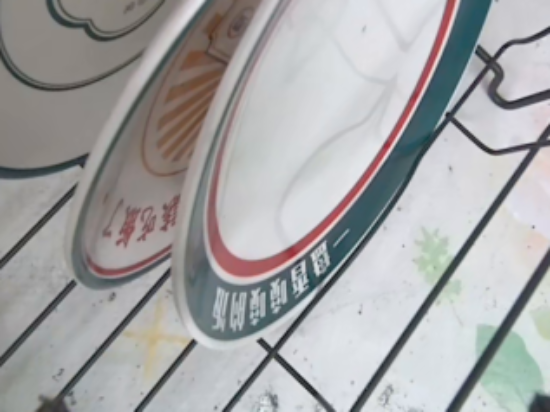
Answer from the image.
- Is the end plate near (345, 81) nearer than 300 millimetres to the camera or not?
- yes
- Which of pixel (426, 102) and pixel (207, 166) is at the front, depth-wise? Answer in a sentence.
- Pixel (207, 166) is closer to the camera.
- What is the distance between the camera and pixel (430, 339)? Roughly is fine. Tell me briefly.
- 288 millimetres.
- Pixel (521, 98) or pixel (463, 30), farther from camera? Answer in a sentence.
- Pixel (521, 98) is deeper.
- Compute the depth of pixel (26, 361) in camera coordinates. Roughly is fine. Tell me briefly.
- Somewhere near 262 millimetres.
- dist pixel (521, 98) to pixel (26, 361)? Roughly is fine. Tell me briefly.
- roughly 272 millimetres
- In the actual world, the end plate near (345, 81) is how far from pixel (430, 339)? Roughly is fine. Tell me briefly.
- approx 145 millimetres
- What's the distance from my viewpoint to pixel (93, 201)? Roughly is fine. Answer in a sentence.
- That's 141 millimetres.
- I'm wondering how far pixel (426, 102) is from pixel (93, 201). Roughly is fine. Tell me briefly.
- Approximately 159 millimetres.
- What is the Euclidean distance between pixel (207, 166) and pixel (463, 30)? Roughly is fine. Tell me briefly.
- About 149 millimetres apart.
